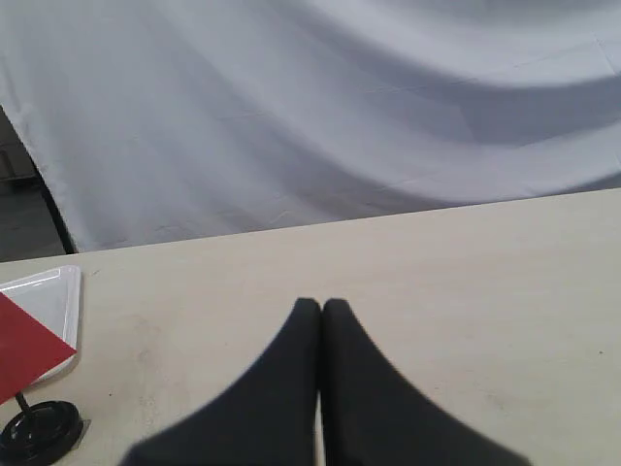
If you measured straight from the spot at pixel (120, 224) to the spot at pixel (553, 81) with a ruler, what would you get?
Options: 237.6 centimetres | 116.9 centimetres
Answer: 116.9 centimetres
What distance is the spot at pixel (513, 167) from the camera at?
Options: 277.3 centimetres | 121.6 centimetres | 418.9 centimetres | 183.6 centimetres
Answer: 121.6 centimetres
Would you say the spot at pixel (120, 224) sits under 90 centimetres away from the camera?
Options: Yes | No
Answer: No
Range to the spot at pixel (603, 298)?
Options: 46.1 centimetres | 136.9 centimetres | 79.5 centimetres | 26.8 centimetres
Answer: 46.1 centimetres
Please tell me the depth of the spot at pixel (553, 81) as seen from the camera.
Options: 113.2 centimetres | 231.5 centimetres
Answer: 113.2 centimetres
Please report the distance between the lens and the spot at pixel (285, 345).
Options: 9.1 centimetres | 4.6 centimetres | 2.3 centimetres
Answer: 9.1 centimetres
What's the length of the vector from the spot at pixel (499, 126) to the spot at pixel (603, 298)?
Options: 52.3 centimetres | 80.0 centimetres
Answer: 80.0 centimetres
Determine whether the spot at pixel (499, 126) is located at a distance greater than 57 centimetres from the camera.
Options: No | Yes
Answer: Yes
